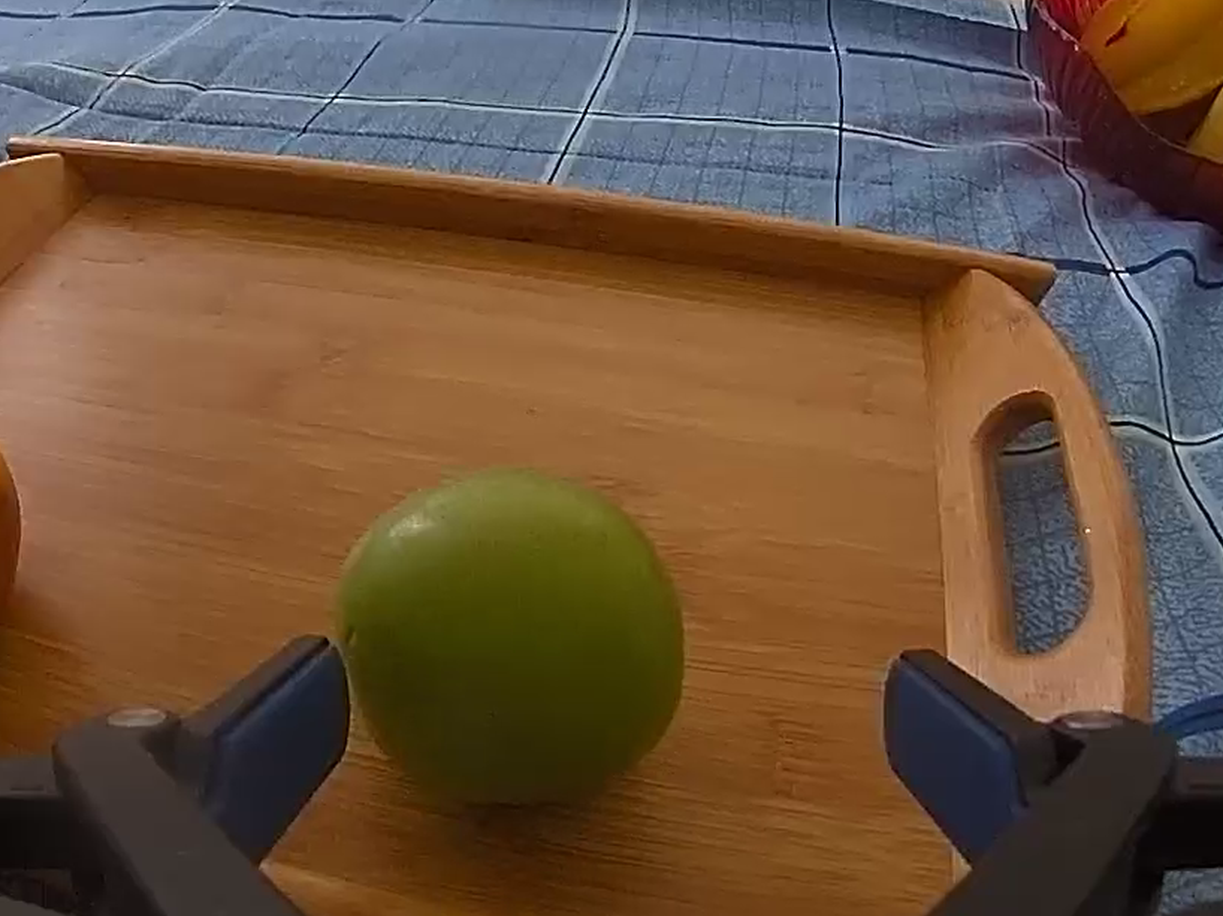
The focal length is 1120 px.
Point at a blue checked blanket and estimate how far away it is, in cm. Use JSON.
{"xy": [482, 33], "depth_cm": 52.4}
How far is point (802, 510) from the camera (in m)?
0.267
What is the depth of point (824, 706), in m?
0.220
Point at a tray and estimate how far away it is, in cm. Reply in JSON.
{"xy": [393, 320], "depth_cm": 32.0}
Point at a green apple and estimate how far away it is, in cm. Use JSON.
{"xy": [510, 637], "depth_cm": 17.1}
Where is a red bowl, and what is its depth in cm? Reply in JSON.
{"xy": [1159, 162], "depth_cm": 42.1}
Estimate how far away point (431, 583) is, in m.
0.175
